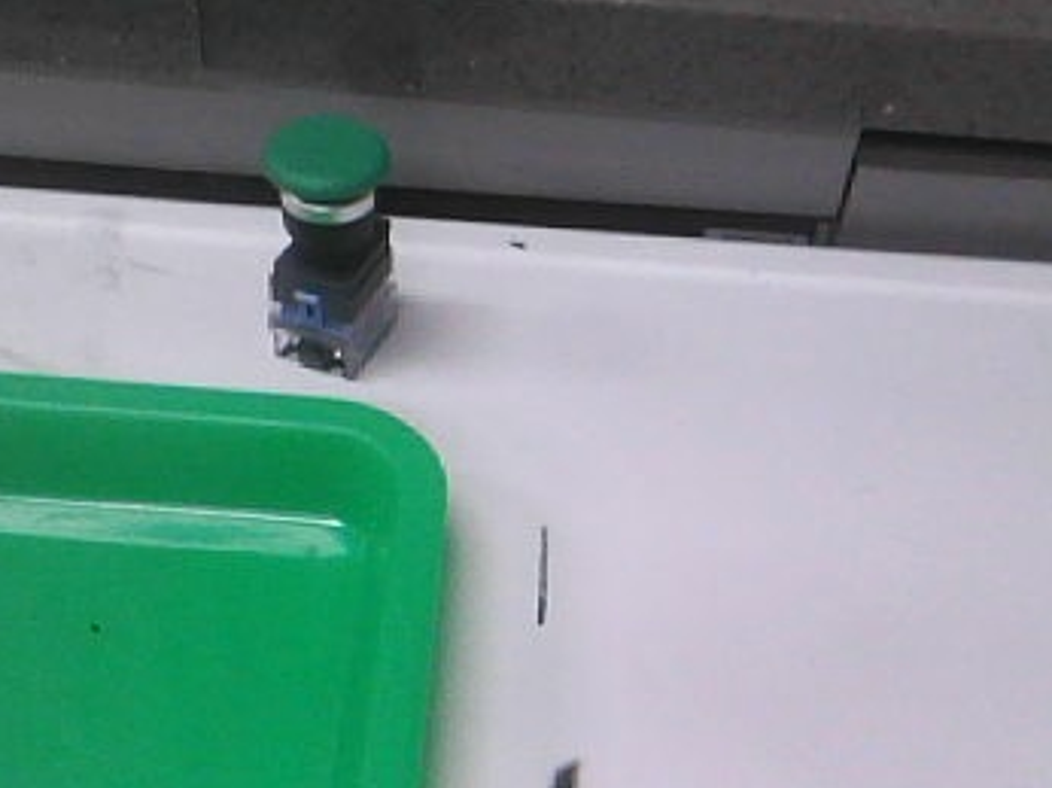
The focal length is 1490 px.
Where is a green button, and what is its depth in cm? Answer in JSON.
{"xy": [323, 159], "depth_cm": 44.0}
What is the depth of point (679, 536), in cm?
45.2
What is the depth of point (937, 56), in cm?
48.3
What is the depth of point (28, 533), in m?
0.433
